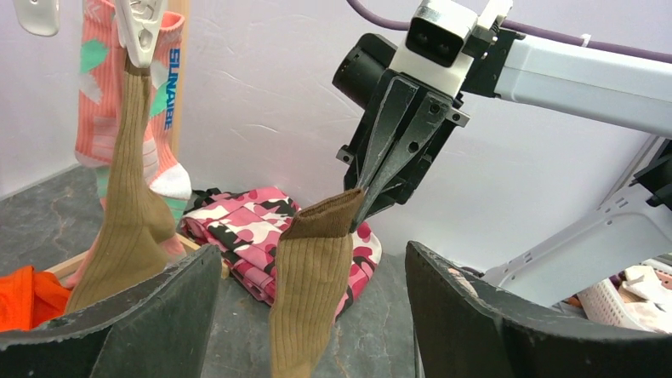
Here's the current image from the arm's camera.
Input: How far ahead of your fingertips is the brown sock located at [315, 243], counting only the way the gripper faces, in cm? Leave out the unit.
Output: 6.5
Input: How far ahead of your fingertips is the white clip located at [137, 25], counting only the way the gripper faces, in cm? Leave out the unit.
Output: 13.6
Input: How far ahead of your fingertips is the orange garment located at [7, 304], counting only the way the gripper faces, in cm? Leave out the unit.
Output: 8.8
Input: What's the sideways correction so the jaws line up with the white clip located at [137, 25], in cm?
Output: left by 10.2
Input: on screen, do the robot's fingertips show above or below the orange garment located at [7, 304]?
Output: above
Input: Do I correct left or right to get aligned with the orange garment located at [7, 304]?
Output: left
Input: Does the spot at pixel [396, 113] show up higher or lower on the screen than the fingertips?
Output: higher
